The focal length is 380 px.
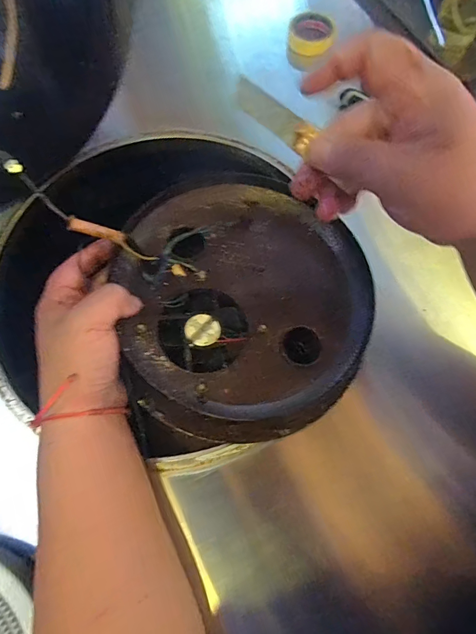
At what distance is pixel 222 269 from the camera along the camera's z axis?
1.119 feet

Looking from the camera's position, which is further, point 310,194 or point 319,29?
point 319,29

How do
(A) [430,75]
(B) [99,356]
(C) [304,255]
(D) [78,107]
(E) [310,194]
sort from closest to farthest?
(A) [430,75], (E) [310,194], (B) [99,356], (C) [304,255], (D) [78,107]

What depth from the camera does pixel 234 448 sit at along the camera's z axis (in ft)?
1.075

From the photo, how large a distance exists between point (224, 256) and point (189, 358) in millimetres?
100

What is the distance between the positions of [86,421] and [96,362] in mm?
45

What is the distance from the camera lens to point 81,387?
273 millimetres

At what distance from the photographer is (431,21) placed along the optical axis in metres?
0.481

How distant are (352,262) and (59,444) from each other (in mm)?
271

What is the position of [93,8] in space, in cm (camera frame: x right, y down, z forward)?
(-14.6, -31.0, 38.2)

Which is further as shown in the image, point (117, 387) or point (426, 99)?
point (117, 387)

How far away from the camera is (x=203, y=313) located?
0.326 metres

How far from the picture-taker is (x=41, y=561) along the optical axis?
24.2 cm

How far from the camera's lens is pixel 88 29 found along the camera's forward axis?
388mm

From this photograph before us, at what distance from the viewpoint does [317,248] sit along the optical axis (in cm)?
34.1

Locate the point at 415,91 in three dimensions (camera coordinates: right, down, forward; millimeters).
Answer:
(93, -118, 198)

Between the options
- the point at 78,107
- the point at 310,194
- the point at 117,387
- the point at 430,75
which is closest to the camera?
the point at 430,75

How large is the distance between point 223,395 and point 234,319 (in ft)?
0.222

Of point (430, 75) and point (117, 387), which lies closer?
point (430, 75)

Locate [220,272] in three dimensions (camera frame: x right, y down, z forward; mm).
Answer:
(-16, -40, 340)

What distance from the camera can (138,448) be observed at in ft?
1.021

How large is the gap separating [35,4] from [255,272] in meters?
0.329

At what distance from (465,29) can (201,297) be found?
0.493 meters
